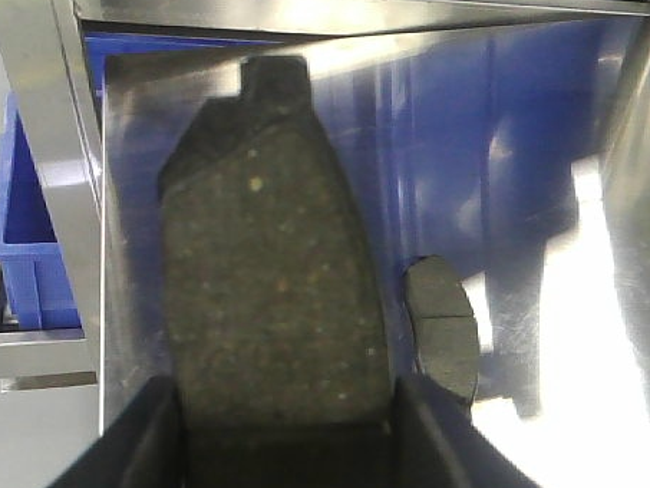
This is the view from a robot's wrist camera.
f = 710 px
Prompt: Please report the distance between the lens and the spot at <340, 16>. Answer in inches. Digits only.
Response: 25

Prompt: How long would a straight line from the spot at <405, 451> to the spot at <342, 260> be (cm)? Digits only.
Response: 3

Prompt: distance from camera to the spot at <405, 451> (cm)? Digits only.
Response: 11

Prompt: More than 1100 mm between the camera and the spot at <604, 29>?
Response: no

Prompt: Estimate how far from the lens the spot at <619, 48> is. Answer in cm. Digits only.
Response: 64

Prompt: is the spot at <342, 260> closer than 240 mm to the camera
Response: yes

